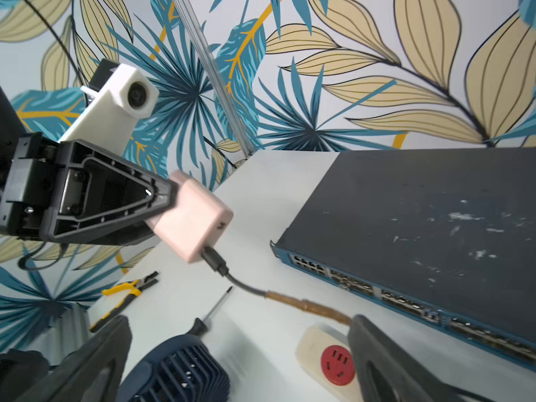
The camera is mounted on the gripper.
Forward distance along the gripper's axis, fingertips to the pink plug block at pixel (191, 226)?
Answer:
Around 0.052 m forward.
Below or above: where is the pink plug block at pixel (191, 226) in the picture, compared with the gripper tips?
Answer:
The pink plug block at pixel (191, 226) appears above the gripper tips in the picture.
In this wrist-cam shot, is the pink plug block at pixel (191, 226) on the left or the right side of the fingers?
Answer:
My answer: left.
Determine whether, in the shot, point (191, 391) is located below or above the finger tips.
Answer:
In the shot, point (191, 391) is below the finger tips.
